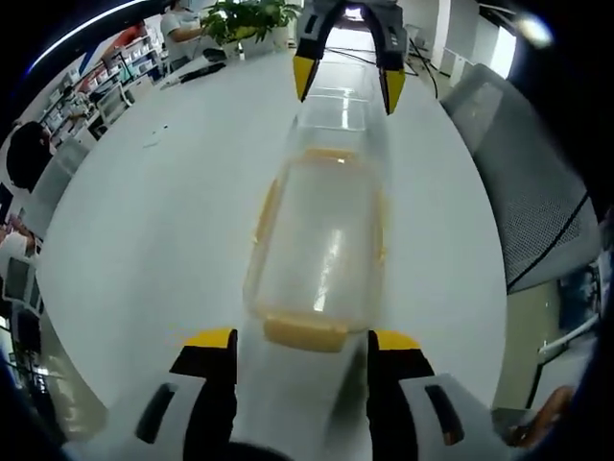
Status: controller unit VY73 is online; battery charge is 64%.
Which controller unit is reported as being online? The controller unit reported as online is VY73.
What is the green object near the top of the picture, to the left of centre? A leafy plant.
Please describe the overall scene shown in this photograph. A wide-angle view shows a clear plastic container with yellowish clips resting on a white table, with yellow-tipped gripper fingers nearby. A grey mesh chair stands on the right, and a leafy plant is visible at the far end of the table. People and shelves can be seen in the background on the left.
From where the camera stands, is the point at (310, 199) or the point at (421, 106) closer? In this photo, of the point at (310, 199) and the point at (421, 106), the one closer to the camera is the point at (310, 199).
How far from the camera would you say the container seen at (321, 245) is, in centimeters? The camera's distance to the container seen at (321, 245) comes out to 17.8cm.
Guess how far the point at (184, 296) is from the lens. (in centimeters) The camera's distance to the point at (184, 296) comes out to 16.3cm.
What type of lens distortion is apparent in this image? Strong fisheye (barrel) distortion.
Is the point at (418, 114) more in the foreground than the point at (176, 352)? Yes or no? no
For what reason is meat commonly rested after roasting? Meat is rested after roasting so that it retains more of its juices when it is carved.
